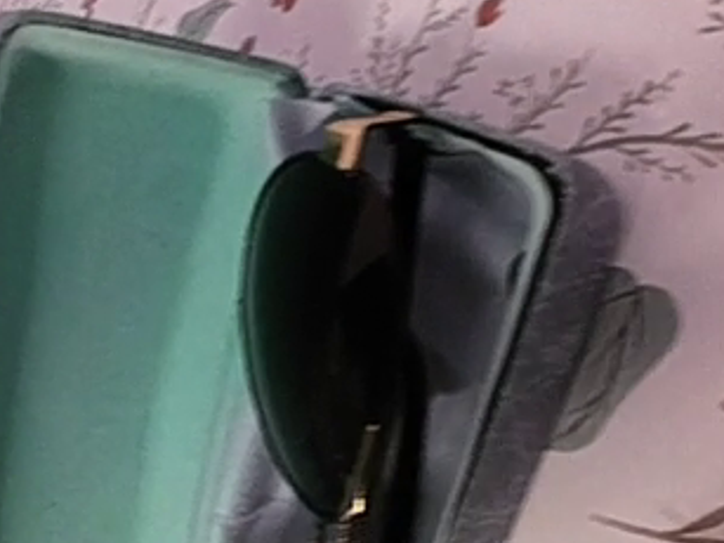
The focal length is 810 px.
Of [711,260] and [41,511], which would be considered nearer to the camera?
[711,260]

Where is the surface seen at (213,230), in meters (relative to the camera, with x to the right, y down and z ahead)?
(-0.029, -0.008, 0.156)

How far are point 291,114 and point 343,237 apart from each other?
28 mm

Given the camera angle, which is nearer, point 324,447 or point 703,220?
point 703,220

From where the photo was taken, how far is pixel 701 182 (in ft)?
0.37

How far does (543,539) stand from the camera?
0.429 feet

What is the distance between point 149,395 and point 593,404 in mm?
91

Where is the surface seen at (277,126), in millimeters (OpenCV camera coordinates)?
(-16, -27, 148)

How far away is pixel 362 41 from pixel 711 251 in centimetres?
9.2

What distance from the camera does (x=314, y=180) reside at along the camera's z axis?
0.13m

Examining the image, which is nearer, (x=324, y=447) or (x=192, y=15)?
(x=324, y=447)

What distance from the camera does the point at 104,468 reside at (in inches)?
6.47

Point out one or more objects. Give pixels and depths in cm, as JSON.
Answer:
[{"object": "lid", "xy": [86, 390], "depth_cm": 15.4}, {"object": "open blue-grey case", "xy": [541, 355], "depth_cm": 12.1}]

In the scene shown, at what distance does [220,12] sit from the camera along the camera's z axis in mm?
219

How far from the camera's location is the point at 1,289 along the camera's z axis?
0.435ft

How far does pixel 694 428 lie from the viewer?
11.1 centimetres

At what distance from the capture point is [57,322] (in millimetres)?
144
